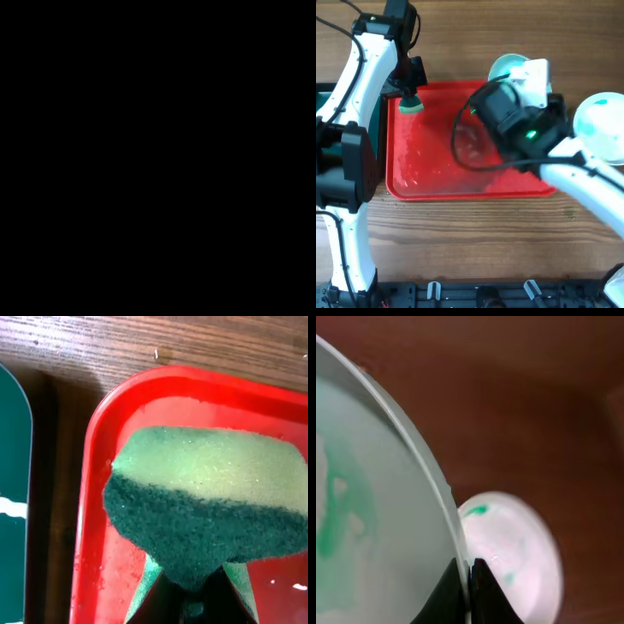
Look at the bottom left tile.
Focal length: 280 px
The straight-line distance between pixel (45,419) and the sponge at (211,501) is 0.12 meters.
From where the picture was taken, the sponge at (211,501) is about 0.06 meters away.
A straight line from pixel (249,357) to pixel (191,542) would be 0.11 meters long.
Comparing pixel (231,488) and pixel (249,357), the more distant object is pixel (249,357).
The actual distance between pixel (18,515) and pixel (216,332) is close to 0.16 meters.
